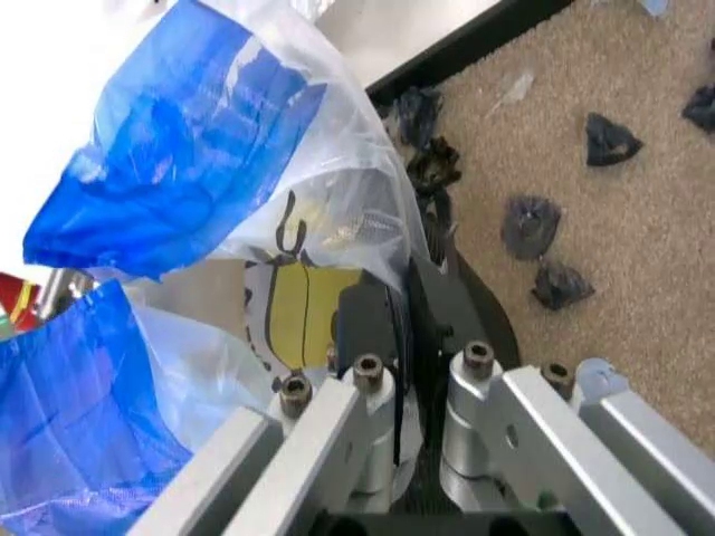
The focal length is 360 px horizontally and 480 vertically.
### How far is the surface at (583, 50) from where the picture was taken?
43.6 cm.

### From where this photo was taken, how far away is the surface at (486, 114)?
47.6 cm.

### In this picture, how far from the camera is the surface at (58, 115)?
47.5 cm.

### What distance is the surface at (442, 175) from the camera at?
48.3 cm.

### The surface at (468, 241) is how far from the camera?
45.0 cm.

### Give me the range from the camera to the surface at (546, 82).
44.9 cm.

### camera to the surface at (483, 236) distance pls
44.3 cm.

